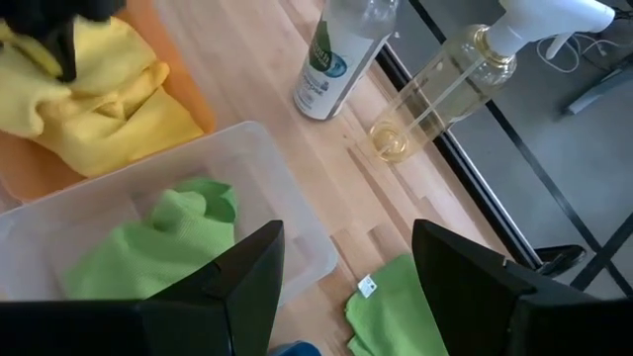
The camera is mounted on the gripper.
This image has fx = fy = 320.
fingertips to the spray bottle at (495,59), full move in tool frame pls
15 centimeters to the right; 6 centimeters up; 21 centimeters forward
